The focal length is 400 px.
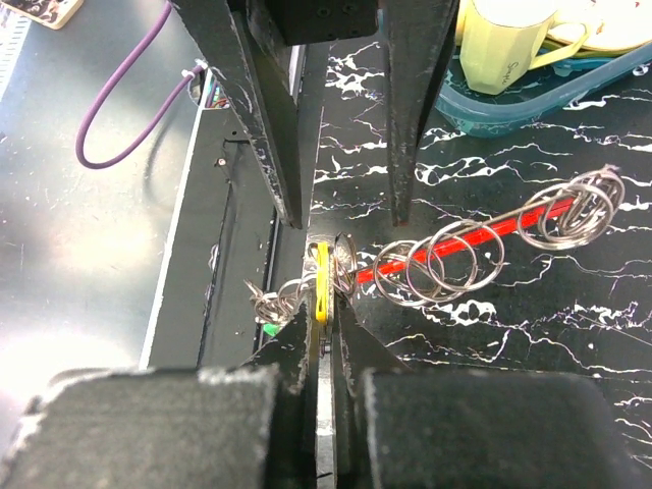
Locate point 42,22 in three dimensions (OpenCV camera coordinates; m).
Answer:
(-0.461, -0.362, 0.633)

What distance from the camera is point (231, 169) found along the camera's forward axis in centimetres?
49.5

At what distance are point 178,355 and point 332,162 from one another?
281 millimetres

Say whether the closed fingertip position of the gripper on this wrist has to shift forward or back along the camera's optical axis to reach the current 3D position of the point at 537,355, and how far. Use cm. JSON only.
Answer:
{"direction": "forward", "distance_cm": 23.2}

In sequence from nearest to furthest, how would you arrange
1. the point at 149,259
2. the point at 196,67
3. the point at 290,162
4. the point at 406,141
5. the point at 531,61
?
the point at 406,141 < the point at 290,162 < the point at 531,61 < the point at 149,259 < the point at 196,67

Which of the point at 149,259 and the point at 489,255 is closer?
the point at 489,255

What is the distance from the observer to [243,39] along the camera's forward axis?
0.369ft

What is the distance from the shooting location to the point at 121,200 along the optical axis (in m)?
0.512

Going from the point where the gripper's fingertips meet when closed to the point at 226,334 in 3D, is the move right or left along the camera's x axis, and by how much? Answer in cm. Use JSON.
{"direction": "left", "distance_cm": 11.1}

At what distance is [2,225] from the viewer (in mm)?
531

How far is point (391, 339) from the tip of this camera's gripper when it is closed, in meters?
0.276

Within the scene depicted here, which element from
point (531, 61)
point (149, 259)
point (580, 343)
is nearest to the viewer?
point (580, 343)

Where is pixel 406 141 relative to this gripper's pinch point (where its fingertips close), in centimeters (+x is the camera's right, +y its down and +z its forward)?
(2.6, -5.3, -2.3)

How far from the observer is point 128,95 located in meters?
0.566

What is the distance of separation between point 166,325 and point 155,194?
0.172 metres

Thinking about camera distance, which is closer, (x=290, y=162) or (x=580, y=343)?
(x=290, y=162)

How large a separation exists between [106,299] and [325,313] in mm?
455

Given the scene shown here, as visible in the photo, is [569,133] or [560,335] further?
[569,133]

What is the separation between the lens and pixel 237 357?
426 millimetres

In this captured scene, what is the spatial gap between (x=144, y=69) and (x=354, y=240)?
41.2cm

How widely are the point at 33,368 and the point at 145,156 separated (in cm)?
28.9

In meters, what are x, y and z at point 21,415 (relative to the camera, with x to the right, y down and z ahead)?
(-0.025, 0.014, 0.032)

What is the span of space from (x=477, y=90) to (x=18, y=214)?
0.614m

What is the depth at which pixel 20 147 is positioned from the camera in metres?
0.570

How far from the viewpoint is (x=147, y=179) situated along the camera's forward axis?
51.6cm

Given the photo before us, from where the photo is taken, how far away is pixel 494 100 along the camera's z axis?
469 mm

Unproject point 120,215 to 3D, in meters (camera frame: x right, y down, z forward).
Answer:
(-0.267, -0.043, 0.505)
